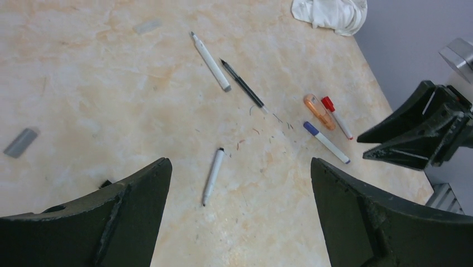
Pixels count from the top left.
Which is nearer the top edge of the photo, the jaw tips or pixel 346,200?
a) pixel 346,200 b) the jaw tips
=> b
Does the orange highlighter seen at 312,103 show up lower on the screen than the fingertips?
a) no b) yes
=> a
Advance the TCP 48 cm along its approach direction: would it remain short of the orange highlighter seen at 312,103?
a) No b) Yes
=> a
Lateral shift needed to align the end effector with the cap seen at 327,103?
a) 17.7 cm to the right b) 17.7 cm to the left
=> a
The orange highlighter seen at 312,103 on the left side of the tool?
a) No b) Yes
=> a
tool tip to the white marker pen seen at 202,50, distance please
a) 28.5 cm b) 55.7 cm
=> a
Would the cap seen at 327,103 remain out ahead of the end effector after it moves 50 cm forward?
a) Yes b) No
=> b
